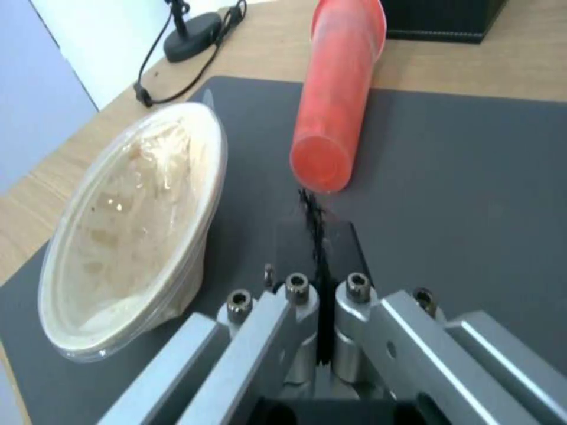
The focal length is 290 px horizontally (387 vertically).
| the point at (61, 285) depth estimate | 210 mm. |
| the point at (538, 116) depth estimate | 253 mm. |
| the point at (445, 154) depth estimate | 260 mm. |
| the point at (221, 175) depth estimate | 221 mm. |
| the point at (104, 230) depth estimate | 259 mm. |
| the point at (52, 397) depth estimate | 240 mm. |
